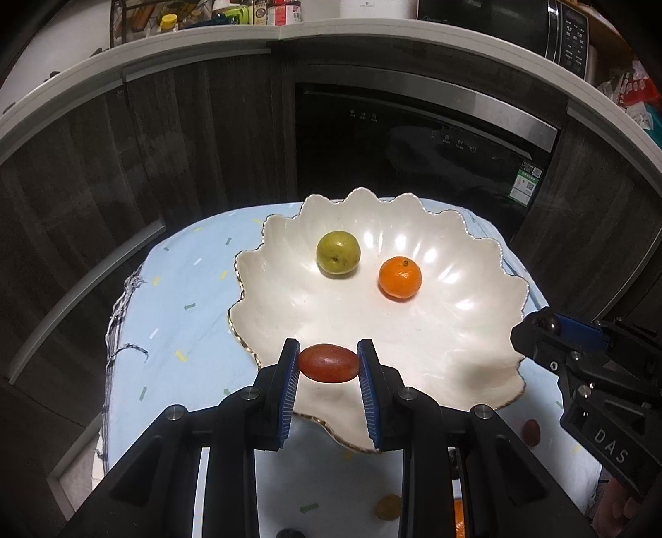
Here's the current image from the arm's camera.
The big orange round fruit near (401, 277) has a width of 4.6 cm.
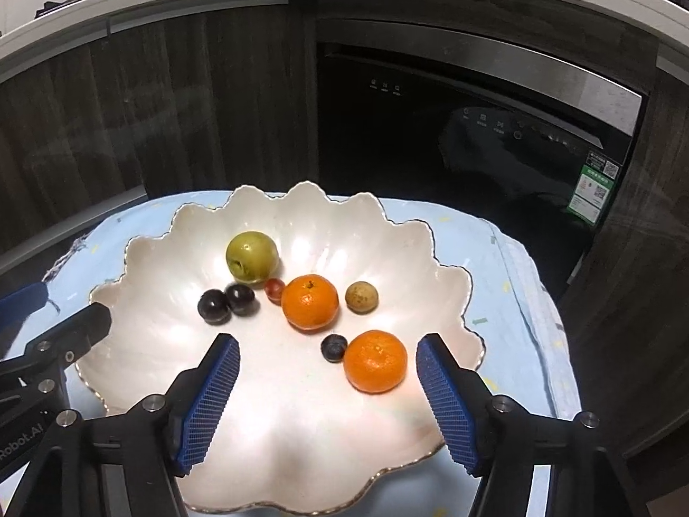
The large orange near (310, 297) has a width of 4.5 cm.
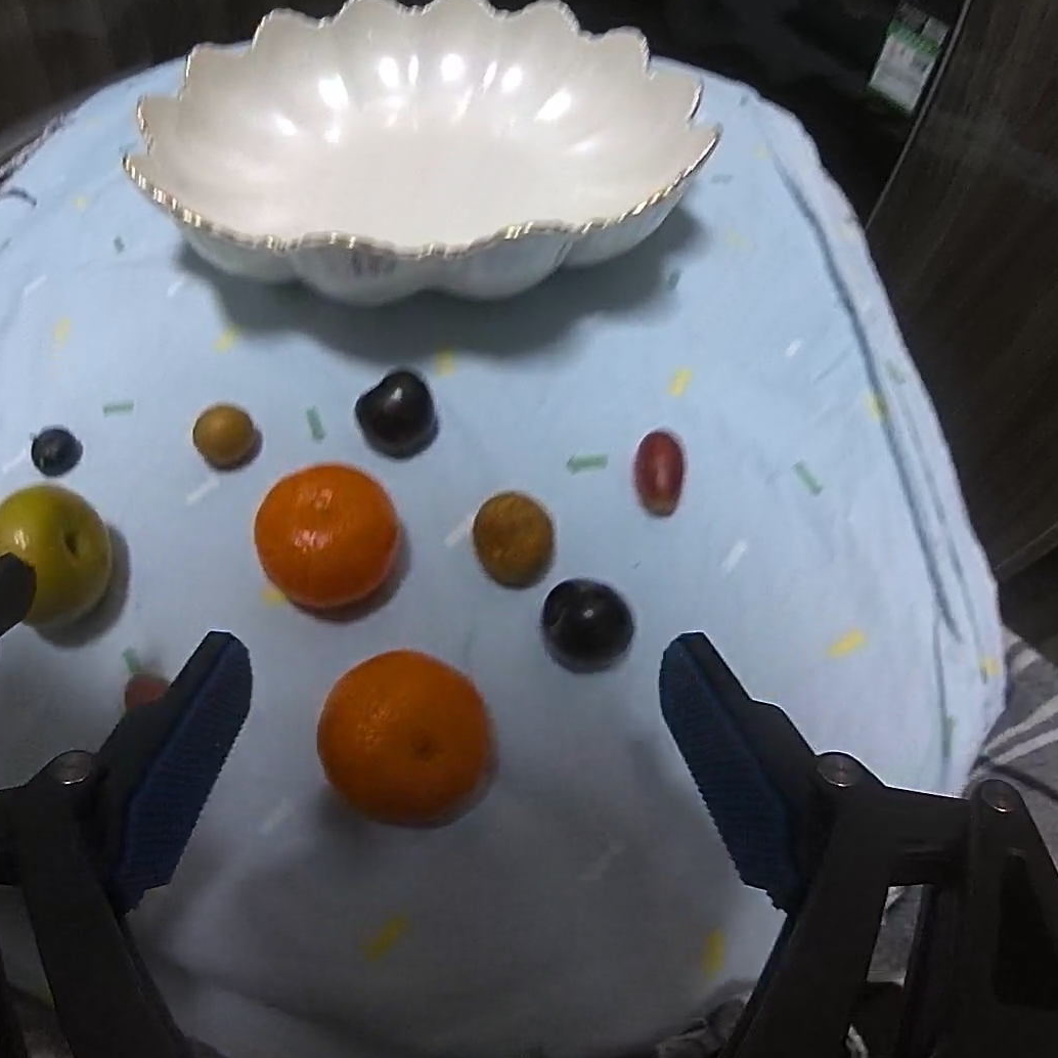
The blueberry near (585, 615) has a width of 2.7 cm.
